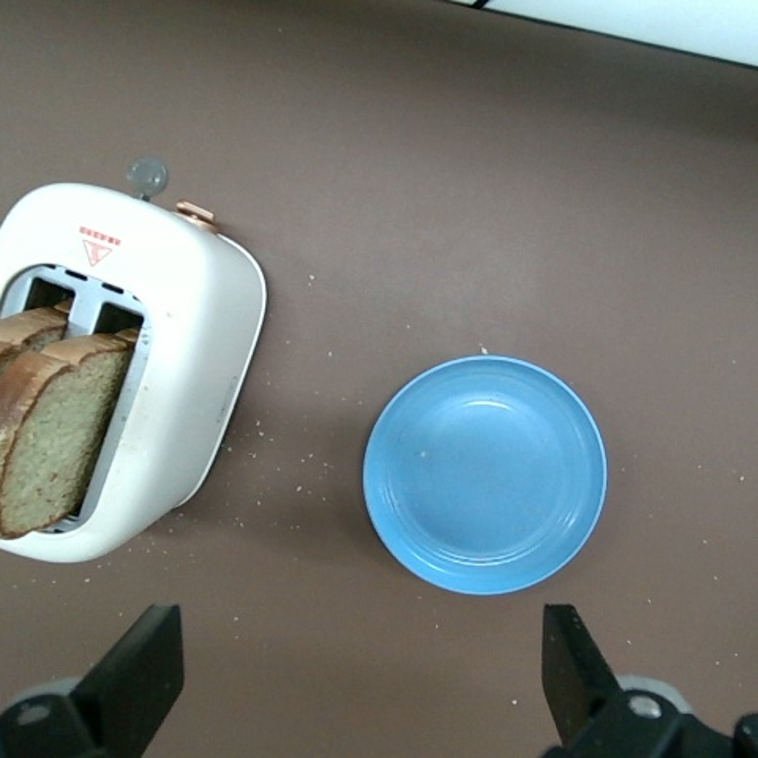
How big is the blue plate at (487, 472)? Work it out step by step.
Real size ≈ 19.7 cm
Edge pixels: (363, 475), (605, 475)
Size in pixels = 605 - 363 = 242 px
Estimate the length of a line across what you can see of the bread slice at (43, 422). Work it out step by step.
Real size ≈ 10.5 cm
Edge pixels: (5, 538), (71, 339)
Size in pixels = sqrt((71 - 5)^2 + (538 - 339)^2) = 210 px
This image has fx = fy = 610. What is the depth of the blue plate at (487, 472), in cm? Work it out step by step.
Depth = focal length * real size / size in pixels = 610 * 19.7 / 242 = 49.7 cm
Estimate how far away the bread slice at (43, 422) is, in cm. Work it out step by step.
Depth = focal length * real size / size in pixels = 610 * 10.5 / 210 = 30.5 cm
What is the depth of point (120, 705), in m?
0.118
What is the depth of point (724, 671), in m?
0.543
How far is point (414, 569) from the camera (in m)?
0.503
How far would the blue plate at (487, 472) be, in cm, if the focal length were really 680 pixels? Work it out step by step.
Depth = focal length * real size / size in pixels = 680 * 19.7 / 242 = 55.4 cm
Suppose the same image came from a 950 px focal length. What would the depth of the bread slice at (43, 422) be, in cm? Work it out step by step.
Depth = focal length * real size / size in pixels = 950 * 10.5 / 210 = 47.5 cm
